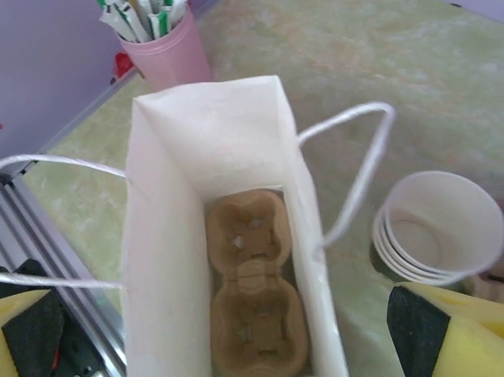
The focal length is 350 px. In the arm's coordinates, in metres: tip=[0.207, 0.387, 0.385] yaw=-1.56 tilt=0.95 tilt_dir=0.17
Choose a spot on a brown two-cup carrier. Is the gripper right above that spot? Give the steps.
Brown two-cup carrier: pixel (253, 291)
Where the gripper would land: (291, 341)
Error right in the picture ≈ -0.036 m
Error up in the picture ≈ 0.051 m
Picture right, in the arm's axes = (cos(yaw), sin(yaw)) = (cos(-1.56), sin(-1.56)) = (0.011, -1.000)
Picture up, in the arm's axes = (-sin(yaw), cos(yaw)) = (1.000, 0.011)
Move = error right · picture right + error up · picture up = -0.036 · (0.011, -1.000) + 0.051 · (1.000, 0.011) = (0.051, 0.037) m
Target = tip + move = (0.207, 0.387) + (0.051, 0.037) = (0.258, 0.424) m
Length of the move = √(0.051² + 0.037²) = 0.063 m
Lined up (within 0.02 m)? 0.063 ≥ 0.02, so no
